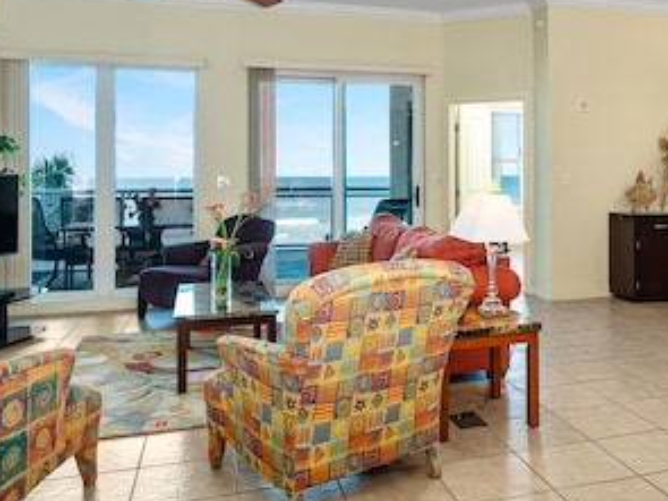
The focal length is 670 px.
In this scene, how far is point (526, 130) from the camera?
20.6 ft

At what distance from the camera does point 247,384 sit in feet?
8.26

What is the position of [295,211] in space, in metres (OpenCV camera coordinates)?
(-0.34, -0.40, 6.76)

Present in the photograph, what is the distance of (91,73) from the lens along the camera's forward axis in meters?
6.27

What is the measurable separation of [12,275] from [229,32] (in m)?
2.81

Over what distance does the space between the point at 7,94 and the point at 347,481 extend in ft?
16.1

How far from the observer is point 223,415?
2.76 meters

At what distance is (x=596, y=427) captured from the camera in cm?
308

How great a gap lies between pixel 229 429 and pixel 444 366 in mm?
860

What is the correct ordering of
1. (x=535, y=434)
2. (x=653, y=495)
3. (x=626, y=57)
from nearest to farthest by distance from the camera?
(x=653, y=495) < (x=535, y=434) < (x=626, y=57)

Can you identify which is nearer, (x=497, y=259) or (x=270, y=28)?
(x=497, y=259)

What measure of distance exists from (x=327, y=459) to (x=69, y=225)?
472 centimetres

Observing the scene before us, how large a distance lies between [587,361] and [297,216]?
3.45 meters

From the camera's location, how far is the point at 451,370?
3417mm

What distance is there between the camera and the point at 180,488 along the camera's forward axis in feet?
9.15

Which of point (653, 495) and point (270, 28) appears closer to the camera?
point (653, 495)

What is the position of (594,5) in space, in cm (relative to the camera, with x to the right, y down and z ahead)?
(246, -232, 582)

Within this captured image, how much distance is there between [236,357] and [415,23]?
4969 mm

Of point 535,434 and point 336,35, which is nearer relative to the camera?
point 535,434

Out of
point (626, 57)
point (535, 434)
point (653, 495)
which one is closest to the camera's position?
point (653, 495)

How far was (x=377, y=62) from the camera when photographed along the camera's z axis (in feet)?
21.3

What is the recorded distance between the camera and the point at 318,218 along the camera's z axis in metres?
6.80

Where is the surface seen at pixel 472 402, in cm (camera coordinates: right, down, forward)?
(76, 81, 357)
